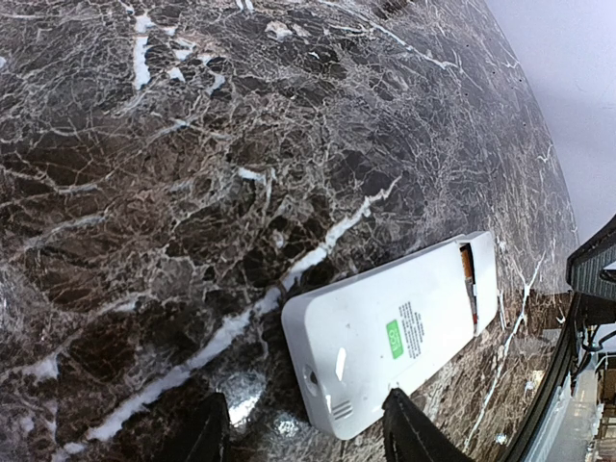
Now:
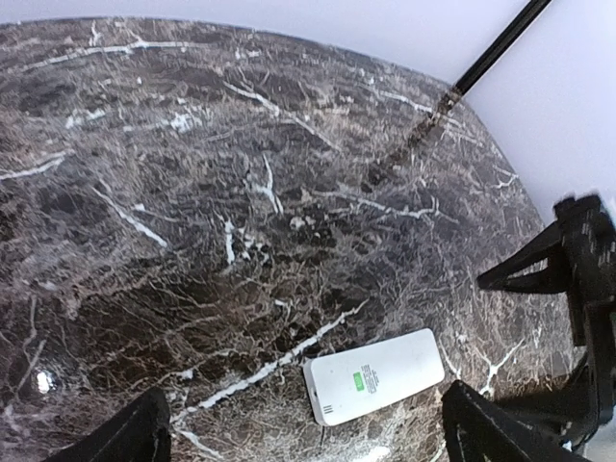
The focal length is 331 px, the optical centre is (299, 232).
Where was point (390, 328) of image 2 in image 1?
[432, 228]
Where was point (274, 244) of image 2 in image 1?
[236, 59]
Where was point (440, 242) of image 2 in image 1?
[470, 108]
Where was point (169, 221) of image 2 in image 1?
[21, 20]
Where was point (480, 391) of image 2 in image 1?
[516, 321]
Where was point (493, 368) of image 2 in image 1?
[526, 287]
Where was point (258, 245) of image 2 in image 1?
[203, 58]
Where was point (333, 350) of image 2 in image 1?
[355, 271]
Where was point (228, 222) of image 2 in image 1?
[143, 17]
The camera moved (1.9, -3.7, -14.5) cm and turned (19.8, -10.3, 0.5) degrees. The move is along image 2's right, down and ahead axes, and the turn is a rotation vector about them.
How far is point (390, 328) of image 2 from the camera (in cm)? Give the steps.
In image 1: (432, 228)
Lens distortion: too large to triangulate
Depth by eye ~ 29.6 cm
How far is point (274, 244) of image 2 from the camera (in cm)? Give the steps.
In image 1: (236, 59)
Lens distortion: too large to triangulate
Depth by eye ~ 29.1 cm
